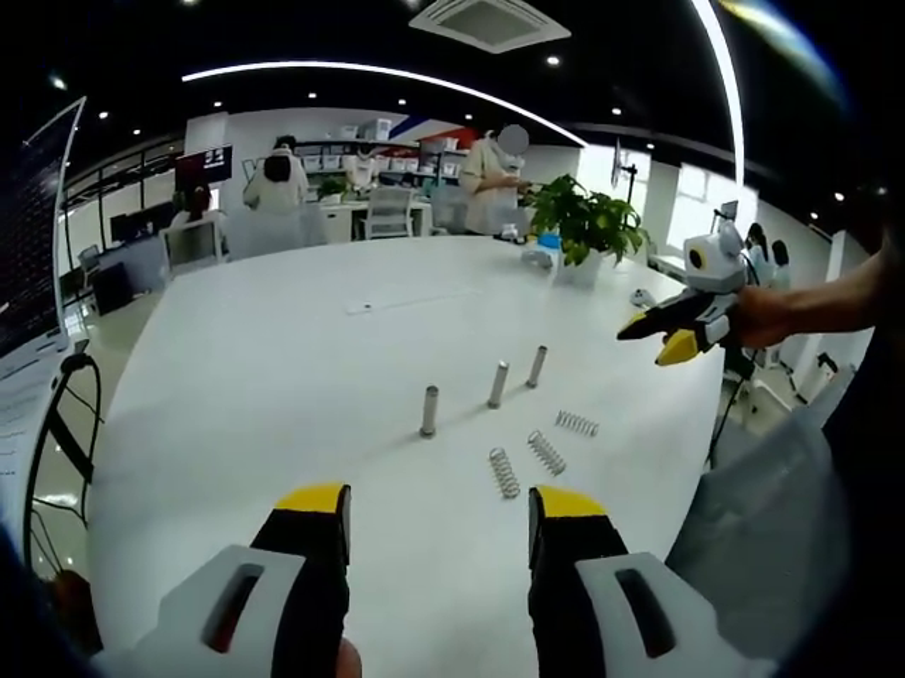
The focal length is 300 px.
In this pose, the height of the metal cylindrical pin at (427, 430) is 5.9 cm.
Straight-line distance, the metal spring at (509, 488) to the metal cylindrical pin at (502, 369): 12.6 cm.
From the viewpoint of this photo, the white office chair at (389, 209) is 281.8 cm away.
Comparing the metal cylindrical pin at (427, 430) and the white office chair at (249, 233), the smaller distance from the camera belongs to the metal cylindrical pin.
